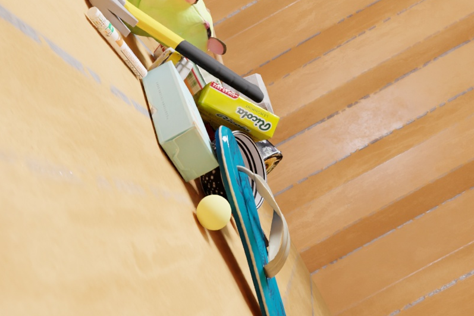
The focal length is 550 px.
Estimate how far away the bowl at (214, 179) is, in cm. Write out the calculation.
Endpoints: (242, 132), (224, 197)
Actual size ≈ 9.9 cm
Size in the image = √((242 - 224)² + (197 - 132)²) = 67 px
Depth = focal length × actual size / size in the image = 550 × 9.9 / 67 = 81.3 cm
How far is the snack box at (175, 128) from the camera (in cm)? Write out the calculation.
Endpoints: (153, 69), (200, 176)
Actual size ≈ 15.6 cm
Size in the image = √((200 - 153)² + (176 - 69)²) = 117 px
Depth = focal length × actual size / size in the image = 550 × 15.6 / 117 = 73.3 cm
